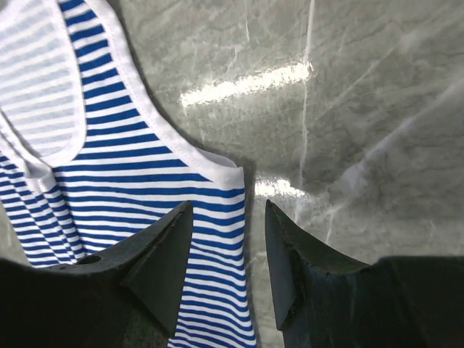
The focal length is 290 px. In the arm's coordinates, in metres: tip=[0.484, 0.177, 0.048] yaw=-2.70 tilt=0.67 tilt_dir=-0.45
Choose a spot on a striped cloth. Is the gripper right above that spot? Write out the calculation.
Striped cloth: at (94, 166)
Where the gripper would land: (246, 191)
Error right in the image ≈ -0.139 m
Error up in the image ≈ -0.008 m, after correcting for the viewing angle (in raw pixels, the point is above the landing spot)
Image right, in the arm's axes = (cos(yaw), sin(yaw)) = (cos(-2.70), sin(-2.70)) = (-0.904, -0.427)
Image up, in the arm's axes = (-sin(yaw), cos(yaw)) = (0.427, -0.904)
Move = error right * image right + error up * image up = -0.139 * (-0.904, -0.427) + (-0.008) * (0.427, -0.904) = (0.122, 0.067) m
New position = tip + move = (0.484, 0.177) + (0.122, 0.067) = (0.606, 0.244) m
Distance to move = sqrt(0.122^2 + 0.067^2) = 0.139 m
Lined up (within 0.02 m)? 0.139 >= 0.02, so no
